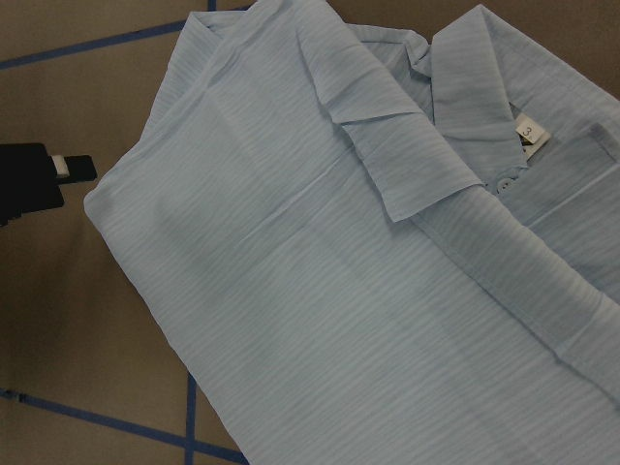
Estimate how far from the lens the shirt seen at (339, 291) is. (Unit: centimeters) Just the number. 35.1
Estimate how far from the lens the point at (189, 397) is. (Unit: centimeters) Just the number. 40.6
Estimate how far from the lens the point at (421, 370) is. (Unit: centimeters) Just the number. 32.3
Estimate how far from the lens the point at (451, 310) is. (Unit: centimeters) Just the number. 31.8
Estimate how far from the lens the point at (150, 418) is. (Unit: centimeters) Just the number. 42.2
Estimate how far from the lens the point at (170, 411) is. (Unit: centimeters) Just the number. 41.3
